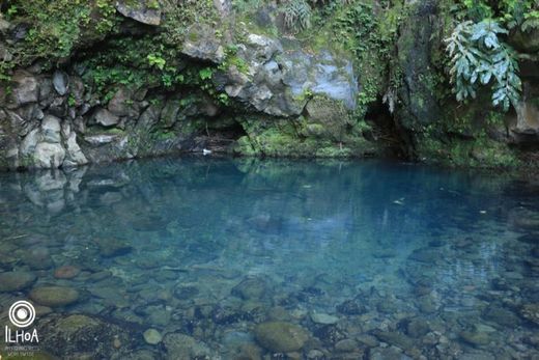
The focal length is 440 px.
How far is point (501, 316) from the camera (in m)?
4.00
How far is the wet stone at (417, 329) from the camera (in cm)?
381.1
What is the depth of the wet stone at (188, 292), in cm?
431.6
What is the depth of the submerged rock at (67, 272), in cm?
458.6
